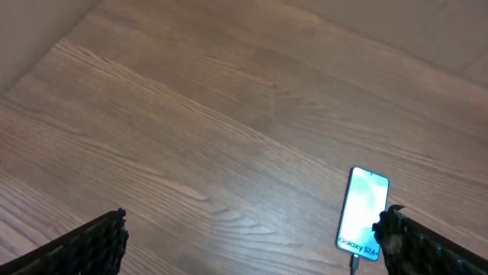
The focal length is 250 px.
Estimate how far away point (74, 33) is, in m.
0.556
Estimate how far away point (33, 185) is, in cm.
43.1
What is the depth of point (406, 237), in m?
0.072
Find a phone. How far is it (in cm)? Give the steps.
Location: (364, 205)
Endpoints: (356, 253), (372, 172)
Size in pixels = √((372 − 356)² + (253 − 172)²) = 83 px
Physical size ≈ 15.5 cm
Depth = focal length × physical size / size in pixels = 250 × 15.5 / 83 = 46.7 cm
